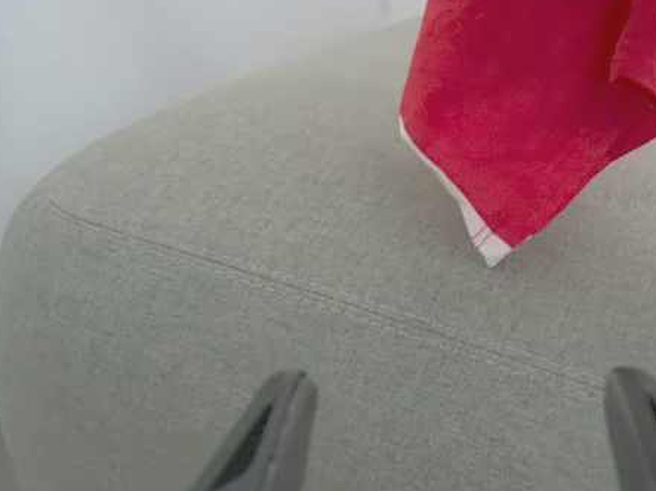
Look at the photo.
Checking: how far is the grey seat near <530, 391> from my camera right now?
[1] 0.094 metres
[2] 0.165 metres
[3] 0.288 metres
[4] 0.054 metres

[3] 0.288 metres

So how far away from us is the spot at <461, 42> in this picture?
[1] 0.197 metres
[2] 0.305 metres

[2] 0.305 metres

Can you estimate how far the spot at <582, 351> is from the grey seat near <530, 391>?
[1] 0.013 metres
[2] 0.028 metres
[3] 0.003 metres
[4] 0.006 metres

[2] 0.028 metres

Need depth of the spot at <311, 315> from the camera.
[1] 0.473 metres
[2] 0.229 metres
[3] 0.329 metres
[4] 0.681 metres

[3] 0.329 metres

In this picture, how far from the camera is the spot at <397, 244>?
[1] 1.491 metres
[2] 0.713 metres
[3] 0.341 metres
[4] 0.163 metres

[3] 0.341 metres

